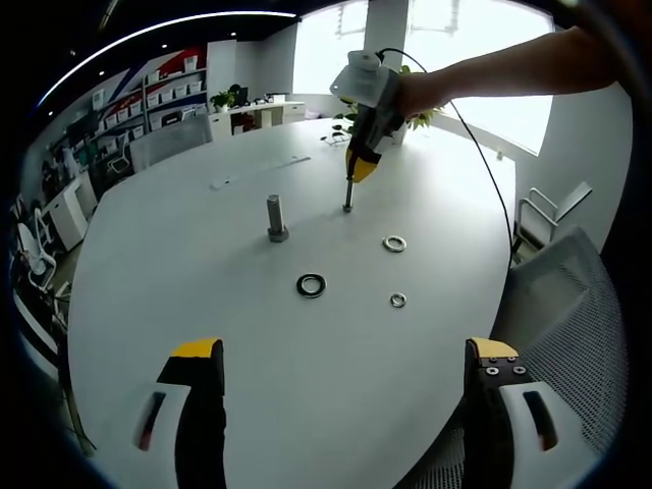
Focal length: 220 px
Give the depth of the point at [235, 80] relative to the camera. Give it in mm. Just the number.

3028

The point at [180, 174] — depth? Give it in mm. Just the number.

507

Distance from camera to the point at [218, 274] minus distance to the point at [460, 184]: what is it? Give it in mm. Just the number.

-293

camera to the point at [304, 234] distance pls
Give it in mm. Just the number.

317

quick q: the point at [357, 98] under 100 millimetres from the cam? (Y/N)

N

